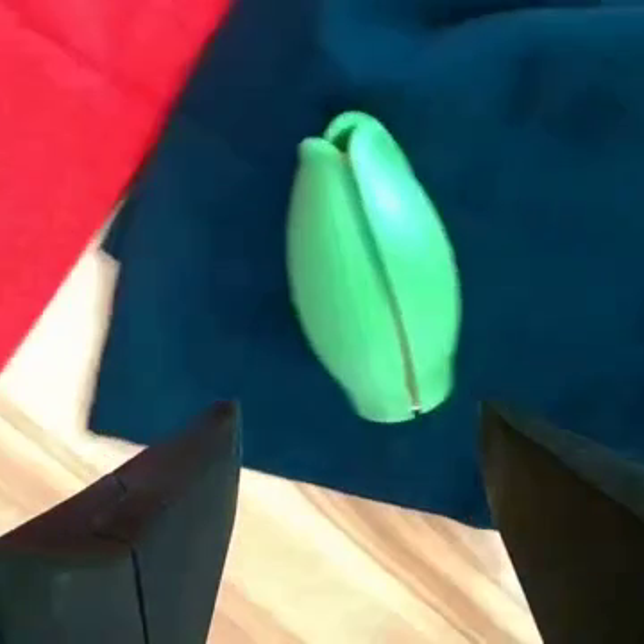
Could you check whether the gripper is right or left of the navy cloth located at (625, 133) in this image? left
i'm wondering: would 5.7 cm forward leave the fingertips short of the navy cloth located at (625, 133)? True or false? true
